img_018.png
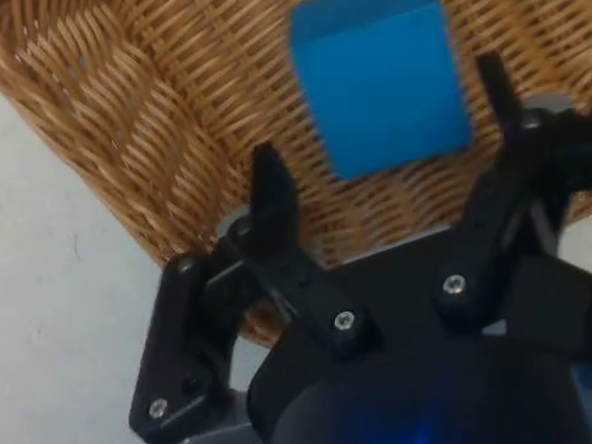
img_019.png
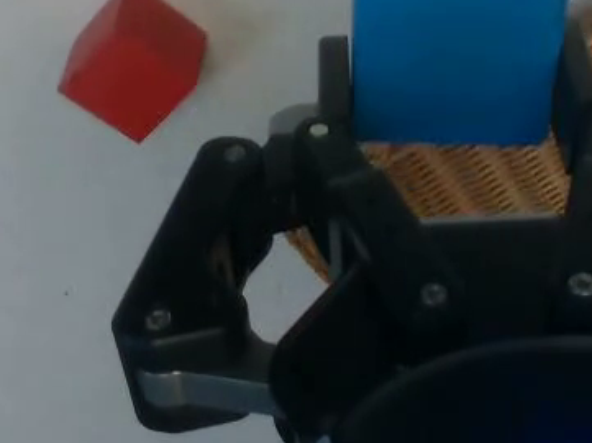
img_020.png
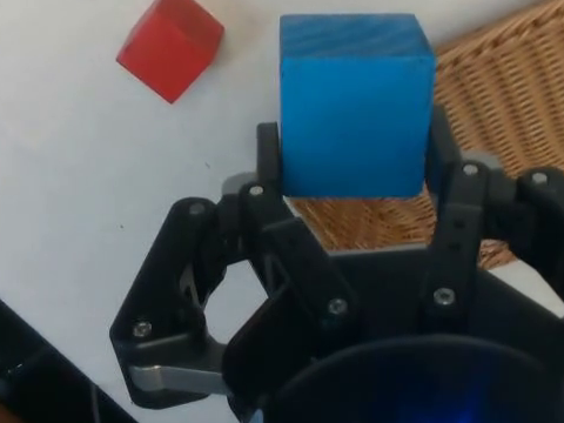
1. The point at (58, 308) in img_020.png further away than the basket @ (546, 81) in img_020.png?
yes
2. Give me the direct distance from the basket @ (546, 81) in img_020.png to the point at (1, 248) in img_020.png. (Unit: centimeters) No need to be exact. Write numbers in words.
fifty centimetres
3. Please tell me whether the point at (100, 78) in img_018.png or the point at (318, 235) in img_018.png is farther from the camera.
the point at (318, 235) in img_018.png
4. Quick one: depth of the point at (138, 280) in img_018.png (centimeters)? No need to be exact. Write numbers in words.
thirty-eight centimetres
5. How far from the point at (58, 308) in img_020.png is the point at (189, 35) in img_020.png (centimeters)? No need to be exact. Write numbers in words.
thirty-eight centimetres
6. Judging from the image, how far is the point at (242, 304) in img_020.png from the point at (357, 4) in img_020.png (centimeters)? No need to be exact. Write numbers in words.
thirty-two centimetres
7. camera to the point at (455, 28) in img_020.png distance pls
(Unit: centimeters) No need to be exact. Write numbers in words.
fifty centimetres
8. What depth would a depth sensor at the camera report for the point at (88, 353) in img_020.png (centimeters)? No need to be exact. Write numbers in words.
seventy-eight centimetres
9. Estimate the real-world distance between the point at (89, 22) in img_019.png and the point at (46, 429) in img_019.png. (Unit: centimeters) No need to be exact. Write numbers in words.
thirty-six centimetres
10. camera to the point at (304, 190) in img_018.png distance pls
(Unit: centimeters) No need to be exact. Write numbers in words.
thirty-three centimetres
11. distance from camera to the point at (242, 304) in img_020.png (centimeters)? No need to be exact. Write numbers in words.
seventy centimetres
